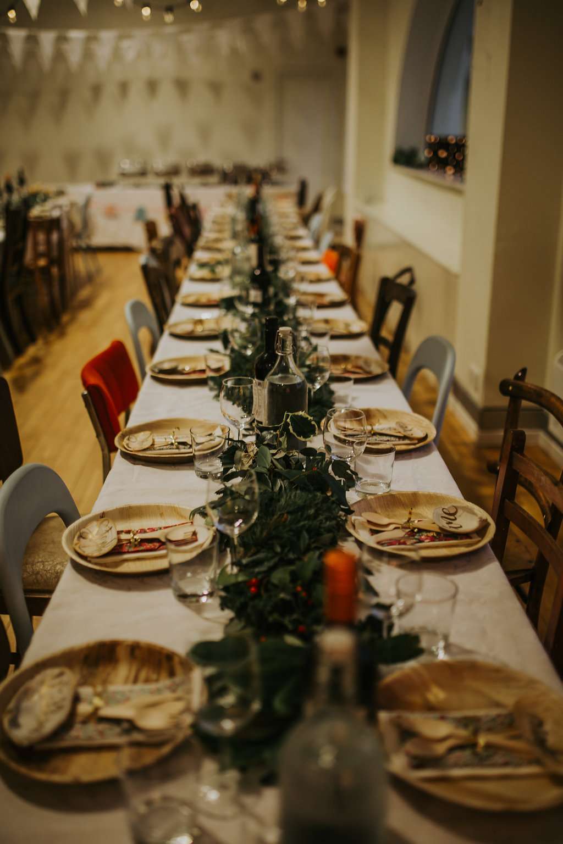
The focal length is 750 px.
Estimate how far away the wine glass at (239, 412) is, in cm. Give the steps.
Endpoints: (238, 377), (238, 440)
Physical size: about 15.4 cm
Size in the image = 440 - 377 = 63 px
Depth = focal length * physical size / size in the image = 750 * 15.4 / 63 = 183.3 cm
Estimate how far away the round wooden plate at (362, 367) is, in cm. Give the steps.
Endpoints: (329, 367), (388, 369)
Physical size: about 20.0 cm
Size in the image = sqrt((388 - 329)^2 + (369 - 367)^2) = 59 px
Depth = focal length * physical size / size in the image = 750 * 20.0 / 59 = 254.2 cm
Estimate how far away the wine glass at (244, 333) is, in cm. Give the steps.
Endpoints: (246, 316), (246, 356)
Physical size: about 12.9 cm
Size in the image = 356 - 316 = 40 px
Depth = focal length * physical size / size in the image = 750 * 12.9 / 40 = 241.9 cm
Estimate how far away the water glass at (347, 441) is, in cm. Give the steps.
Endpoints: (351, 408), (351, 466)
Physical size: about 12.7 cm
Size in the image = 466 - 408 = 58 px
Depth = focal length * physical size / size in the image = 750 * 12.7 / 58 = 164.2 cm
